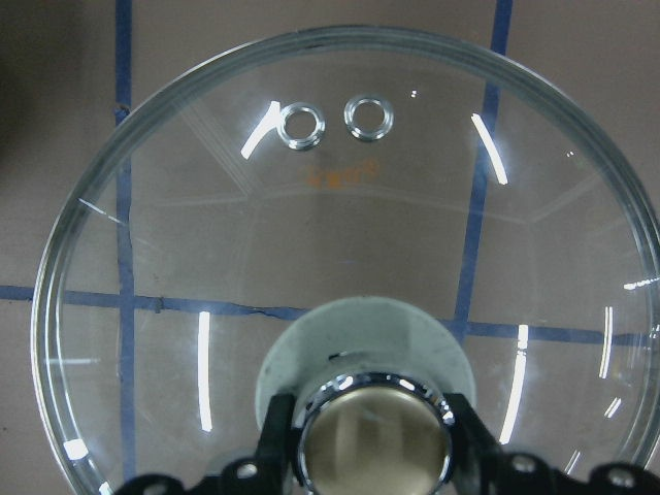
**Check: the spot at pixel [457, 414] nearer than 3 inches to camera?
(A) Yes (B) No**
B

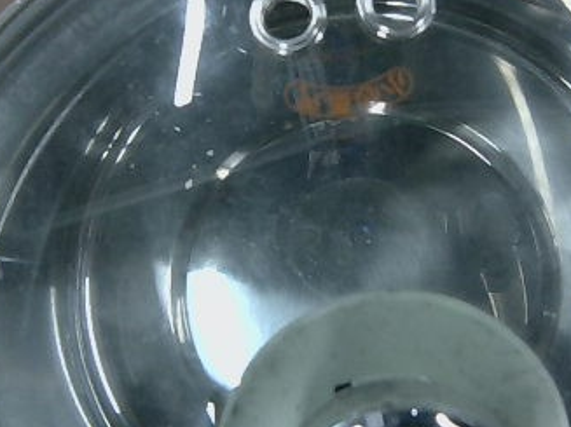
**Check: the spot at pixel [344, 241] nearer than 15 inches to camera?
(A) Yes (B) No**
A

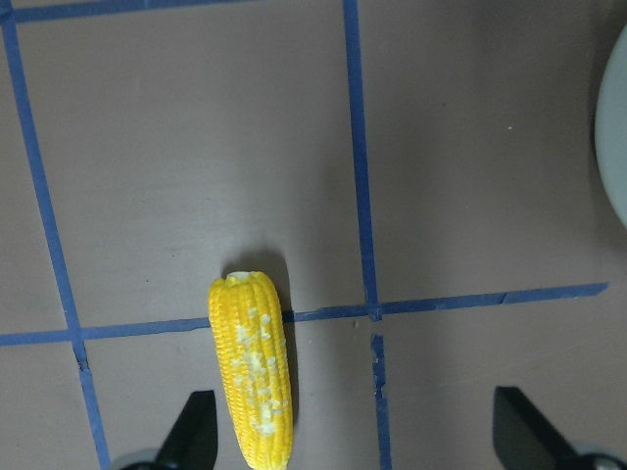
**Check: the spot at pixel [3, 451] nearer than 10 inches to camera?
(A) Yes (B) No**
B

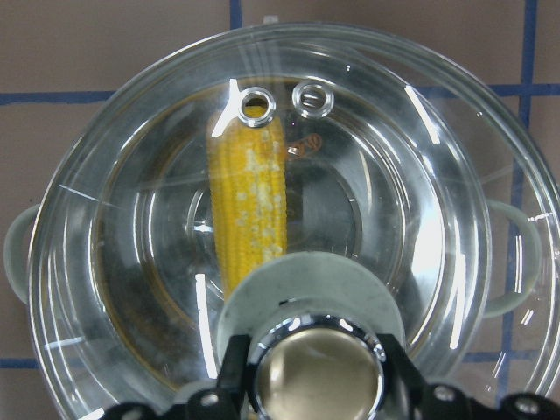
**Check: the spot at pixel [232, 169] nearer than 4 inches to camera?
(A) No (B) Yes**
A

